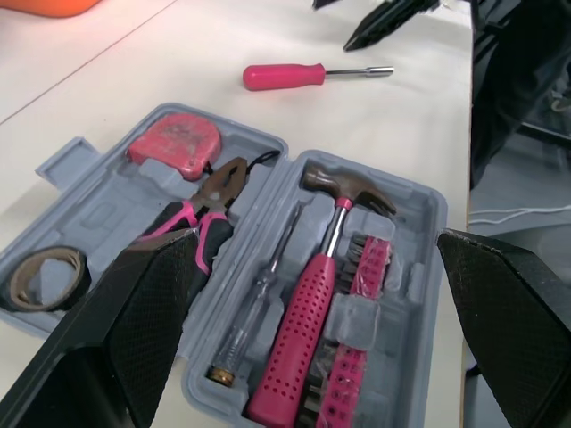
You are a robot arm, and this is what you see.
The camera is separated from the thin tester screwdriver seen at (242, 332) by 197 mm.
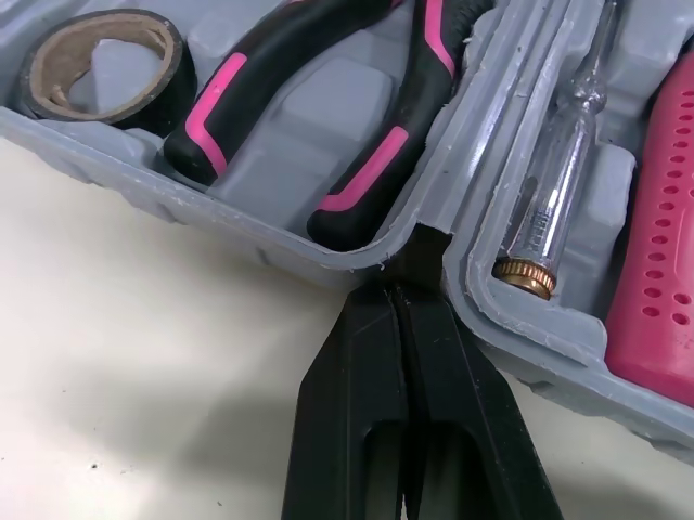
The camera is separated from the pliers seen at (373, 173) by 94 mm.
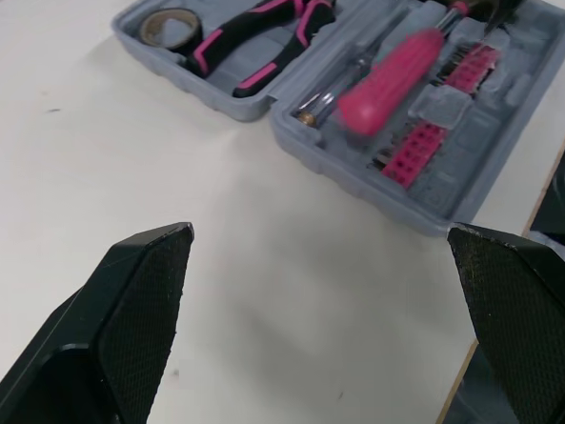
The camera is separated from the point at (116, 79) by 240 mm.
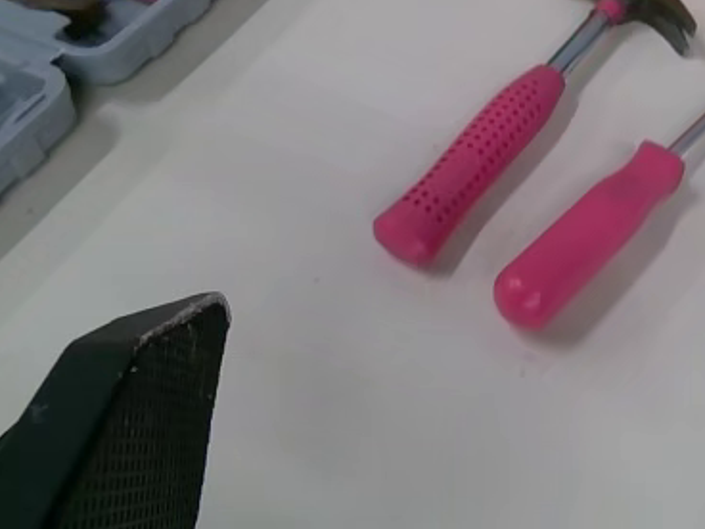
The camera is separated from the hammer seen at (514, 131) by 267 mm.
